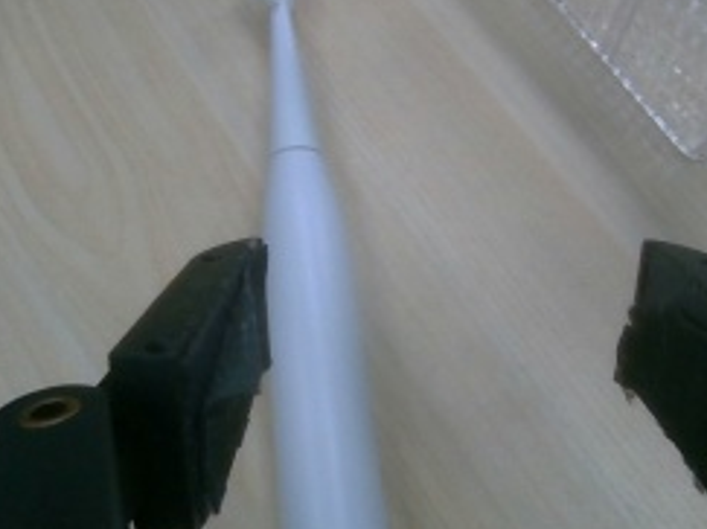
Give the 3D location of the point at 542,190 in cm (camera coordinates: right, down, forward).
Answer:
(6.0, -2.3, 19.5)

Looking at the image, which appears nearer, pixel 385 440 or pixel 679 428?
pixel 679 428

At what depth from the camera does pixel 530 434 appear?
172mm

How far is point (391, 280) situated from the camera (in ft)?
0.614

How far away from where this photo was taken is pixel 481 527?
6.49 inches

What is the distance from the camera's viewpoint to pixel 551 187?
0.640 feet

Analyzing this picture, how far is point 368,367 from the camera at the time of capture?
179 millimetres

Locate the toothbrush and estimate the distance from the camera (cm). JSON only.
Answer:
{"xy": [304, 251], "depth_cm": 17.3}

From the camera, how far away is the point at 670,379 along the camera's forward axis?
87 mm

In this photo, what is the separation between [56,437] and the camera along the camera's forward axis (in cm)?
6.4

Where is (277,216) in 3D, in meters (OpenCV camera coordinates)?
(-0.021, -0.014, 0.179)

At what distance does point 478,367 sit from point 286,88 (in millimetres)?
104

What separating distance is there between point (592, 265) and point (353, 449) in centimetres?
8.9

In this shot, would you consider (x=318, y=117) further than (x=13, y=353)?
Yes

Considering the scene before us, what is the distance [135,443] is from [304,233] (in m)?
0.109

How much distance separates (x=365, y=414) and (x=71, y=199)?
113mm

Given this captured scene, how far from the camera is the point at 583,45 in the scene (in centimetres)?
21.2

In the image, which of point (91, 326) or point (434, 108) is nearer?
point (91, 326)
